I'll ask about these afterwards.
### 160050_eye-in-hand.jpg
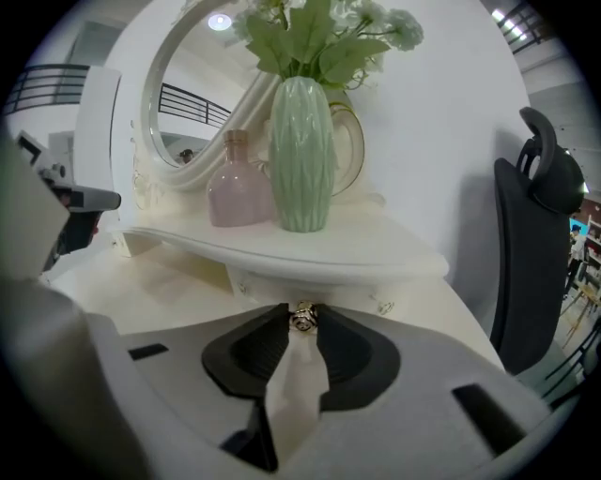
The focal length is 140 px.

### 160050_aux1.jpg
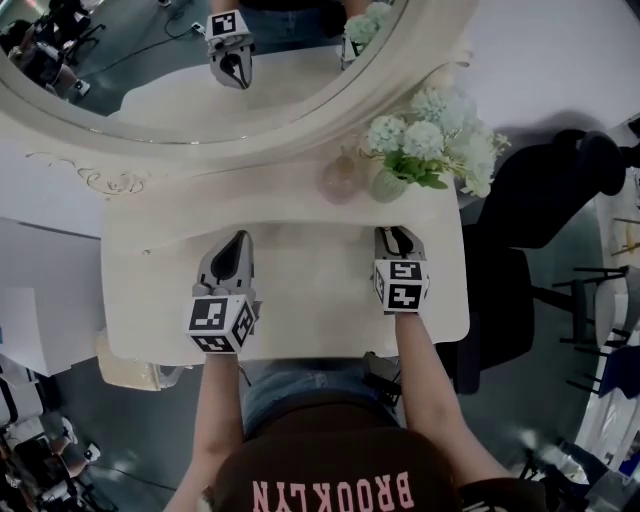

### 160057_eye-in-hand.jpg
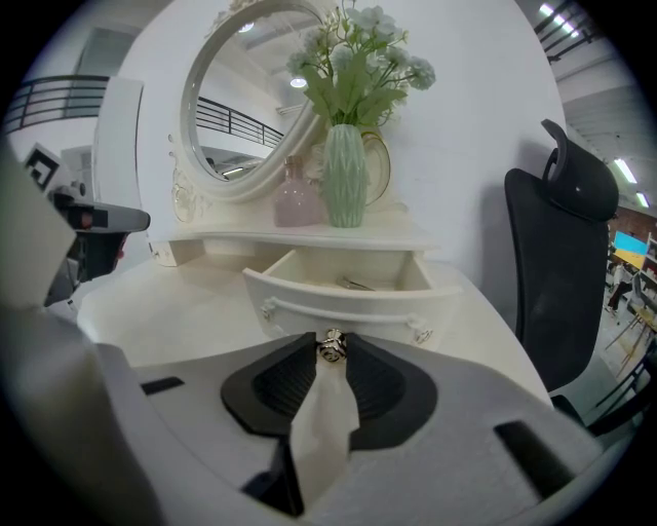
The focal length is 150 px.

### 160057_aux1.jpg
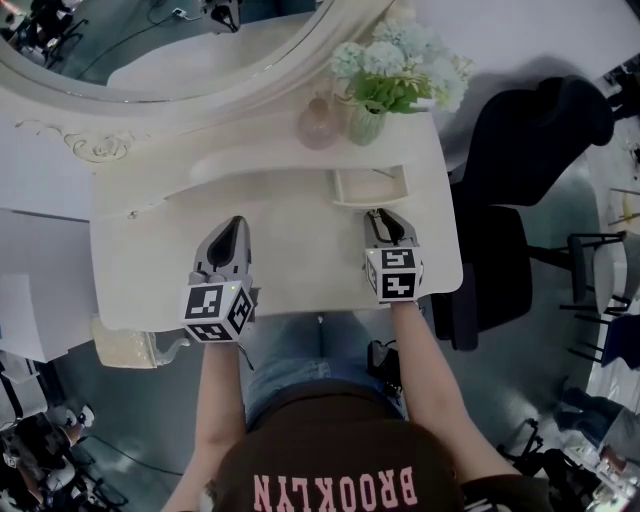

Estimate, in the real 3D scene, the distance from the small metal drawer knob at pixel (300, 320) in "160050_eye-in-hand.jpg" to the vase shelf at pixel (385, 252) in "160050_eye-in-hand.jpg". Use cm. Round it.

8 cm.

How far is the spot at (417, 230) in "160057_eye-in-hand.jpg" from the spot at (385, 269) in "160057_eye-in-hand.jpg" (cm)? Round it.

7 cm.

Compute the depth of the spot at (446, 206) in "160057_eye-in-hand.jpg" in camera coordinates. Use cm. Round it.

26 cm.

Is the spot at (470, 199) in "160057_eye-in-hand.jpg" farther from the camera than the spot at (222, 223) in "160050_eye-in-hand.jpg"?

Yes.

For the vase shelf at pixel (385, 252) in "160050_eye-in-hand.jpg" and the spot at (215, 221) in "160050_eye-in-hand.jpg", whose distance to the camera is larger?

The spot at (215, 221) in "160050_eye-in-hand.jpg".

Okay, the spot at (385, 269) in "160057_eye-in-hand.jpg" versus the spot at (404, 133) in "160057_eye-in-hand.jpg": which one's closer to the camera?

The spot at (385, 269) in "160057_eye-in-hand.jpg".

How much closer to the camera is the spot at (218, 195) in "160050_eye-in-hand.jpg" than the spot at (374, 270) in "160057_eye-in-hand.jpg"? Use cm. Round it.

6 cm.

